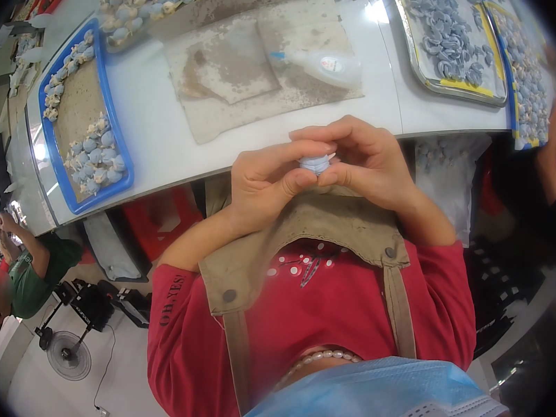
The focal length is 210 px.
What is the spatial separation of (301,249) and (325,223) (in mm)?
43

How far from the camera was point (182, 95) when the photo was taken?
0.763 feet

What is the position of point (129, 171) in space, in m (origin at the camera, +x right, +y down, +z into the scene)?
(-0.223, -0.057, 0.260)

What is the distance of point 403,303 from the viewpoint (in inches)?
6.27

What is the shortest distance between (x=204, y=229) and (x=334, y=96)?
237mm

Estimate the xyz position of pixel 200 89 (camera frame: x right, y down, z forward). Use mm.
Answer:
(-98, -152, 228)

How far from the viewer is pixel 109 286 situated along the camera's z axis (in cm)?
178.5

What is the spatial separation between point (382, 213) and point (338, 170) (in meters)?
0.13

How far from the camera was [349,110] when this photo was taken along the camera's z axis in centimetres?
23.8

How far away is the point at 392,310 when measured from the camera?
16.1cm

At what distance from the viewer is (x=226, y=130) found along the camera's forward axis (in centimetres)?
25.6

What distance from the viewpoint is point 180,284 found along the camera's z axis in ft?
0.82

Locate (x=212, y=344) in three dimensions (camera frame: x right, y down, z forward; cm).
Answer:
(-6.0, 12.7, 16.2)

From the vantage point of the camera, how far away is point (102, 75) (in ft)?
0.66

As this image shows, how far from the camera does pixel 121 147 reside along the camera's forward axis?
25.0 cm
